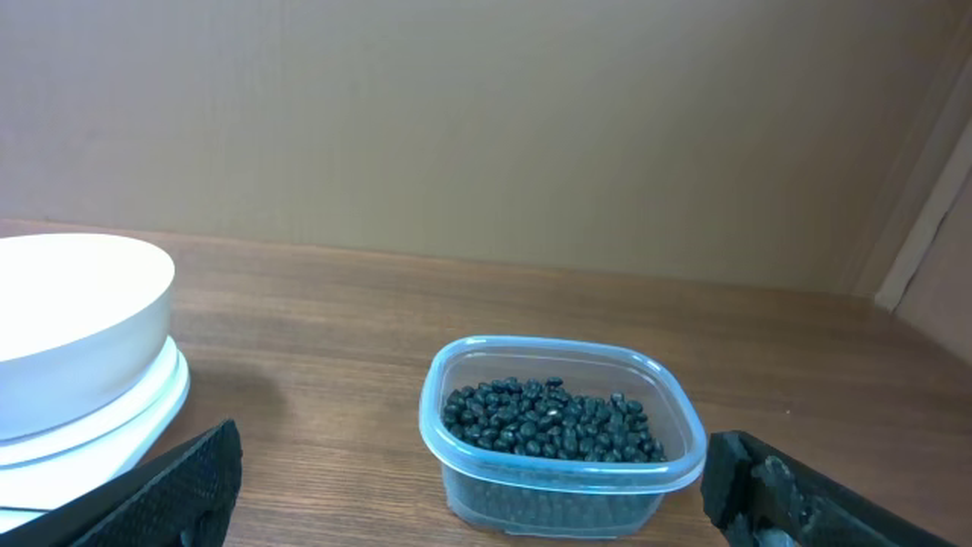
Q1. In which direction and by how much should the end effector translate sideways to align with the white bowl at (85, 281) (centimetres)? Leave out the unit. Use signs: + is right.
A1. -29.0

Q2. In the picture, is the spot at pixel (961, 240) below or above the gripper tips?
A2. above

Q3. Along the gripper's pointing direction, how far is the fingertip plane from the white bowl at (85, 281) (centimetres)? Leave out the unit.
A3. 24.7

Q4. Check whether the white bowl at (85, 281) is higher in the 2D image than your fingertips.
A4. yes

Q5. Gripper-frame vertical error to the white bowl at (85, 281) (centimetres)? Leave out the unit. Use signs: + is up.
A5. -8.3

